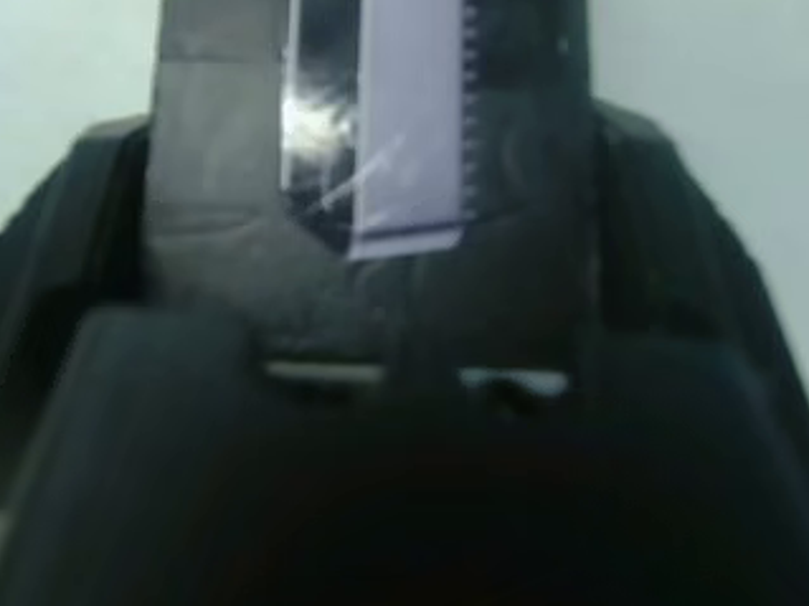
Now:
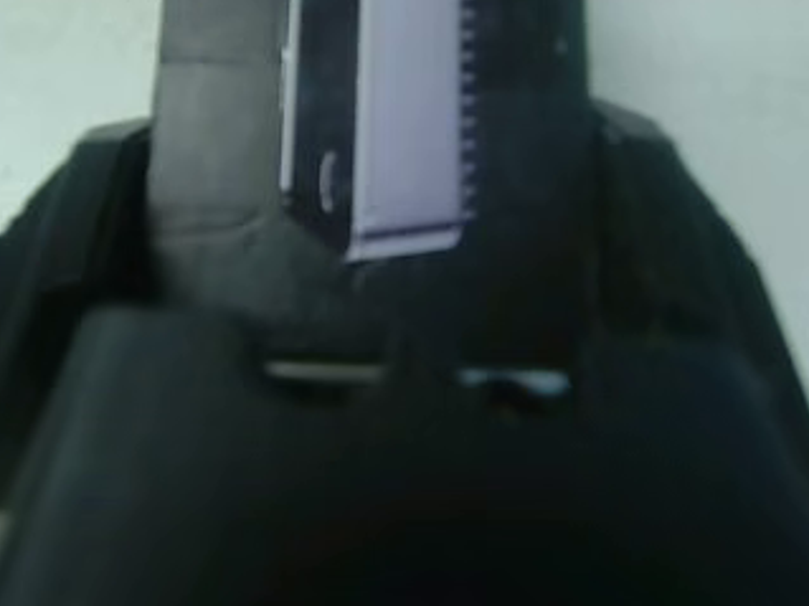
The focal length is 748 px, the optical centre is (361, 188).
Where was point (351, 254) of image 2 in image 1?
moved
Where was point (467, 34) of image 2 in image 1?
moved
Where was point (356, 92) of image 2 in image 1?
moved
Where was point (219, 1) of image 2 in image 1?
moved
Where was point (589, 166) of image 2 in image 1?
on the gripper
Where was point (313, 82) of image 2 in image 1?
moved
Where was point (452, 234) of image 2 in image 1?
moved
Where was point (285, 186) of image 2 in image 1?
moved
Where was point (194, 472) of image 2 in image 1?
on the gripper
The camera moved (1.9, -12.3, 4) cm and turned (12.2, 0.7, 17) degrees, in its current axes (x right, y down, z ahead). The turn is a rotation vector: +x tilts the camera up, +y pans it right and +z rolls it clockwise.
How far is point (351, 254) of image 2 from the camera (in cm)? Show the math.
Same point in image 1: it moved, so can't triangulate
Estimated depth ~ 8.7 cm
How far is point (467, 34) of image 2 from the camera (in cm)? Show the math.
Same point in image 1: it moved, so can't triangulate
Estimated depth ~ 9.3 cm
